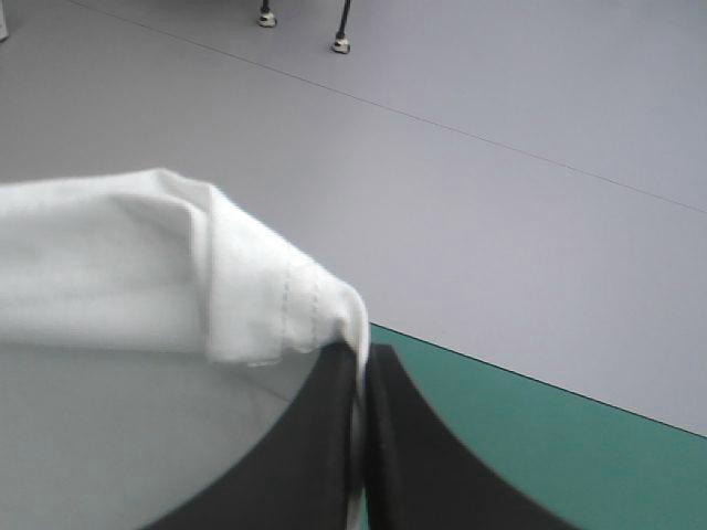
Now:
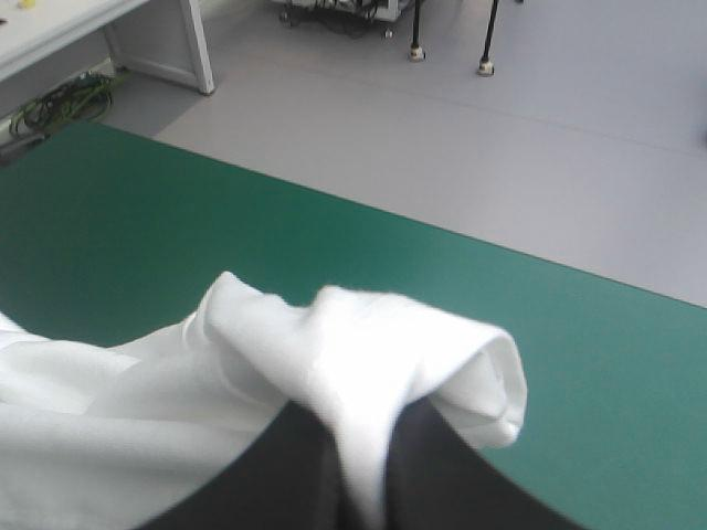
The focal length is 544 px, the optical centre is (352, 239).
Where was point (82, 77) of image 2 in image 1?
out of view
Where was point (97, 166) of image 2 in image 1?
out of view
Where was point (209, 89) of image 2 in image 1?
[1, 35]
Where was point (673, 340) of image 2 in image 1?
[574, 448]
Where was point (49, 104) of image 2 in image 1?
out of view
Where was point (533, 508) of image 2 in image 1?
on the gripper
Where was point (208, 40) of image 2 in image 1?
out of view
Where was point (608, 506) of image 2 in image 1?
out of view
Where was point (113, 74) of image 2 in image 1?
out of view
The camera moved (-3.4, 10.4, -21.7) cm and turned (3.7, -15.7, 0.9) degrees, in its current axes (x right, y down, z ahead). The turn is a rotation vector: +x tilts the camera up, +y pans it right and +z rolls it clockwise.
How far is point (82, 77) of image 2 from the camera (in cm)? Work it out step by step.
Match in image 1: out of view, so can't triangulate
Estimated depth ≈ 258.4 cm
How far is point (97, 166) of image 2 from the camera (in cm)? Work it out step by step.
Match in image 1: out of view, so can't triangulate
Estimated depth ≈ 88.1 cm
